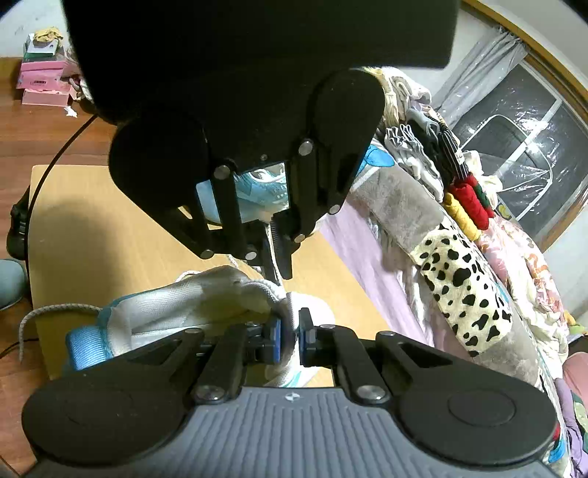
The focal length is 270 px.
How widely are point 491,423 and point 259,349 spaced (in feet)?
0.272

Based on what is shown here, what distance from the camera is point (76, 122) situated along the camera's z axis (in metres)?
0.730

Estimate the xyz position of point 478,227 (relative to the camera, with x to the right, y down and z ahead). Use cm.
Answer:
(62.8, -7.1, 75.1)

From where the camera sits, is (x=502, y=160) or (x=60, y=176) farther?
(x=502, y=160)

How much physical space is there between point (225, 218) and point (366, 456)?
109mm

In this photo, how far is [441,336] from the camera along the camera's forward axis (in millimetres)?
510

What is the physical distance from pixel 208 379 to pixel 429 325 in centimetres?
58.2

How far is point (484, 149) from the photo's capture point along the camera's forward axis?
1.831 m

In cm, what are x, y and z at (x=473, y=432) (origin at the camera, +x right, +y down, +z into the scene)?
(3.5, 3.5, 3.4)

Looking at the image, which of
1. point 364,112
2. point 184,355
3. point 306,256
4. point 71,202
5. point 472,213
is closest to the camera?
point 184,355

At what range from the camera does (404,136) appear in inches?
24.72

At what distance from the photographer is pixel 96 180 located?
0.901ft

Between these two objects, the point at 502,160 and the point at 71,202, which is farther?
the point at 502,160

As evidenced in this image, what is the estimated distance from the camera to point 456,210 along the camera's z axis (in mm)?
716

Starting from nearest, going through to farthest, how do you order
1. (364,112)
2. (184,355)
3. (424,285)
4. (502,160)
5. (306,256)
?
(184,355) < (364,112) < (306,256) < (424,285) < (502,160)

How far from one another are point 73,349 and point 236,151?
104mm

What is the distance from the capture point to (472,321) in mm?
468

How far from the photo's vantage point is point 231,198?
0.380ft

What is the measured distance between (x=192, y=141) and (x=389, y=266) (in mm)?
536

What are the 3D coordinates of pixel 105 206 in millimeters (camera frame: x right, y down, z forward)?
(-214, -49, 264)

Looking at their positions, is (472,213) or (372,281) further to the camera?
(472,213)

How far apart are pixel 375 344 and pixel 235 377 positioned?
2.12 inches

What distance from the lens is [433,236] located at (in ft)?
1.664
